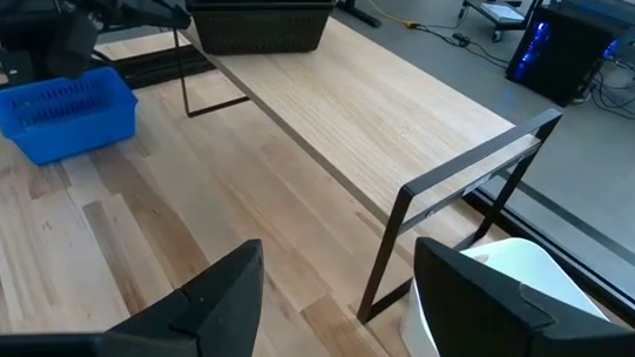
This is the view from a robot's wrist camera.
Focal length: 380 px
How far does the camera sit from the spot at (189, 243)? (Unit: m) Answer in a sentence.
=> The distance between the camera and the spot at (189, 243) comes out to 0.415 m.
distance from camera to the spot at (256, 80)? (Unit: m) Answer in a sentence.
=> Measured from the camera, the spot at (256, 80) is 0.397 m away.
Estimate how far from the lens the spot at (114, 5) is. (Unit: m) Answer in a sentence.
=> The photo places the spot at (114, 5) at a depth of 0.317 m.
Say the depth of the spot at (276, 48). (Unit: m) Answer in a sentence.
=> The distance from the camera to the spot at (276, 48) is 0.441 m.
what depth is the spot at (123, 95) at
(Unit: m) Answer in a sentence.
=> The spot at (123, 95) is at a depth of 0.531 m.
